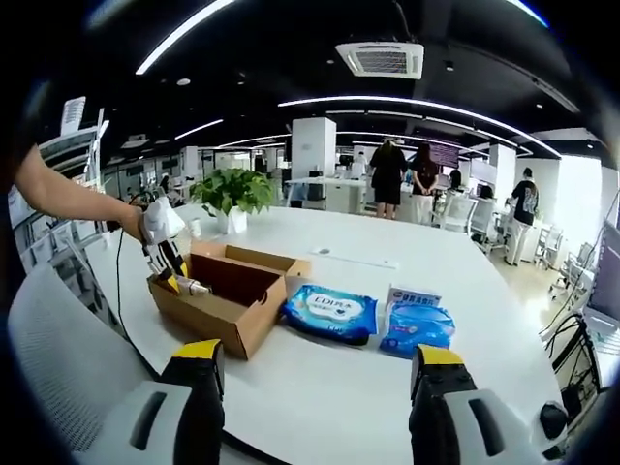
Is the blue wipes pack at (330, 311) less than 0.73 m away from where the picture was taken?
Yes
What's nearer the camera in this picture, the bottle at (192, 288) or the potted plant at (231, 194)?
The bottle
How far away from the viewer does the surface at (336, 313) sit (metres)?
About 0.370 m
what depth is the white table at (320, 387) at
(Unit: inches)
About 10.2 in
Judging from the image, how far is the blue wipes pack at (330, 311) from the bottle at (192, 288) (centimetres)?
About 28.9 cm
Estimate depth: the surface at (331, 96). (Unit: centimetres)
About 358.4 cm
